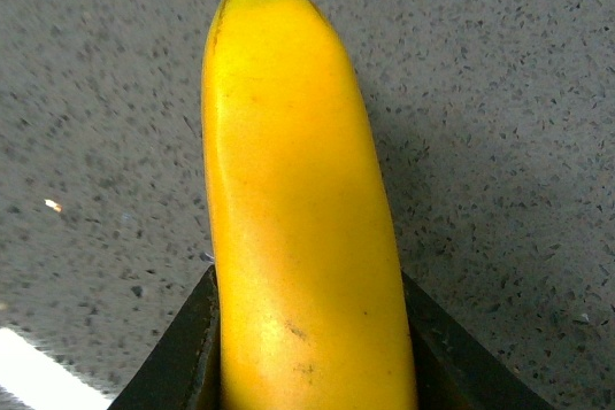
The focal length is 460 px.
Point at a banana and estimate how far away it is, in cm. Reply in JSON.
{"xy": [317, 357], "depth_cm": 6.7}
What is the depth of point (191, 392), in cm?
6.7
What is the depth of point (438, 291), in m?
0.133
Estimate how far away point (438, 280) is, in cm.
13.4
